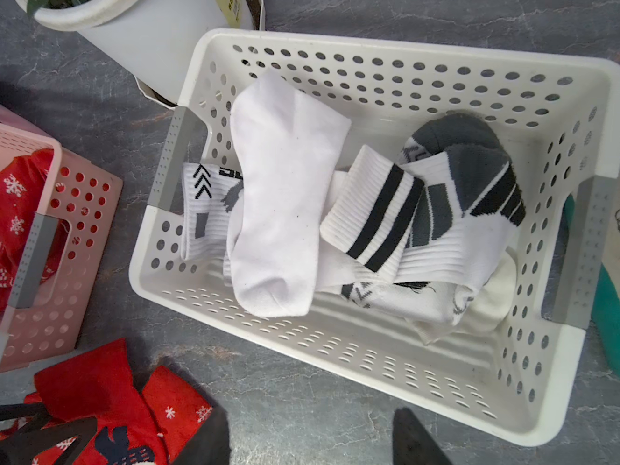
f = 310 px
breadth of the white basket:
20.8 centimeters
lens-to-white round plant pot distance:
22.9 centimeters
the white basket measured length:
29.4 centimeters
